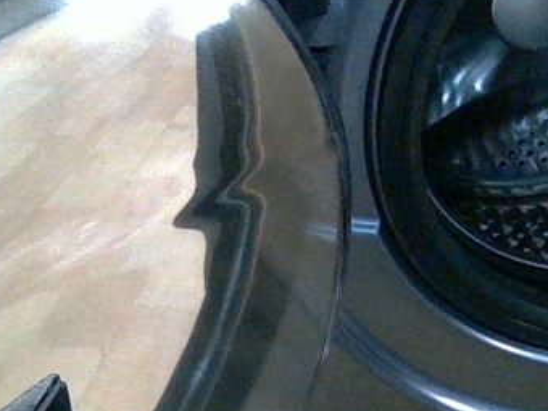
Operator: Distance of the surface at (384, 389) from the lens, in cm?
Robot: 52.8 cm
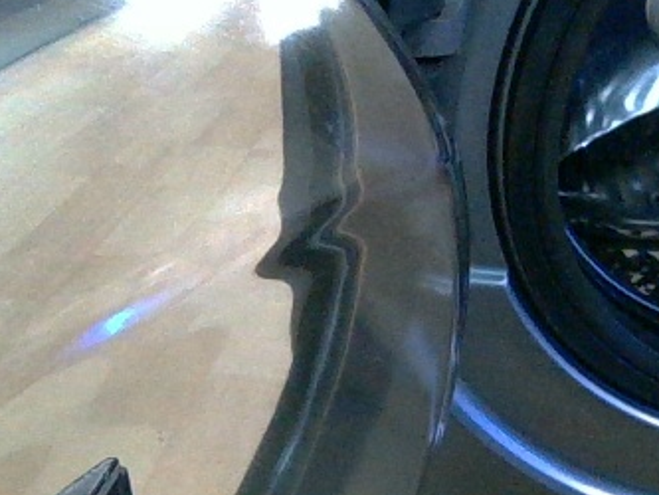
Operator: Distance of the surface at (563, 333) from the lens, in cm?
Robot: 47.4 cm
